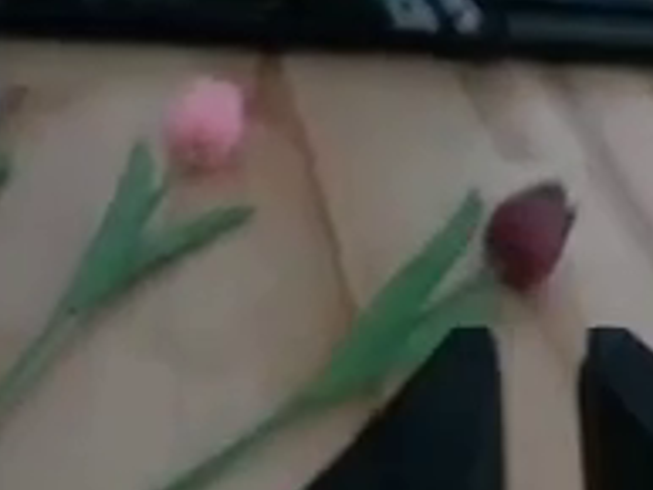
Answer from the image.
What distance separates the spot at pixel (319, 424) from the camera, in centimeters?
37.0 centimeters
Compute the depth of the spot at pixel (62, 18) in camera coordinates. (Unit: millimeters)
542 millimeters
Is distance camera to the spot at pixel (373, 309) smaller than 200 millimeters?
no
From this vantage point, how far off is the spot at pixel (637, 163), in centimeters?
53.4 centimeters
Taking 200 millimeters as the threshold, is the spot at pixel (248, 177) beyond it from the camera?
yes
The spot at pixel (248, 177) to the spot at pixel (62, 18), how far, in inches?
5.5 inches
